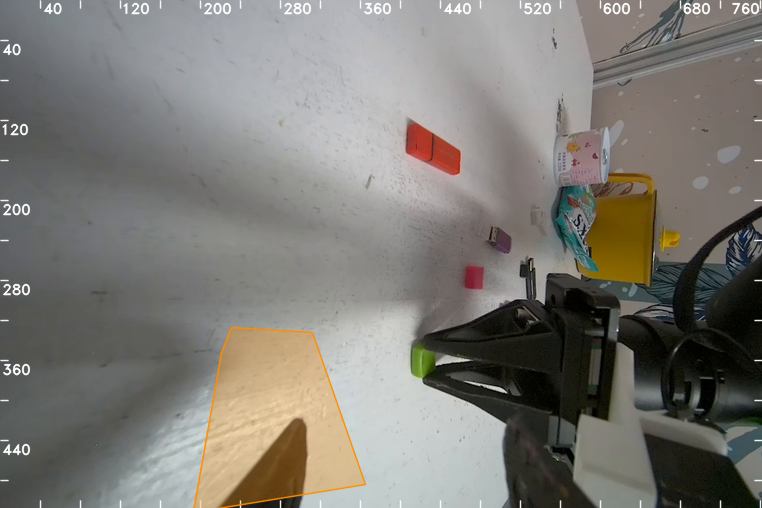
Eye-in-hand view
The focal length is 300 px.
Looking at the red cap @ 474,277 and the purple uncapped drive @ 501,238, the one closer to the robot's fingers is the red cap.
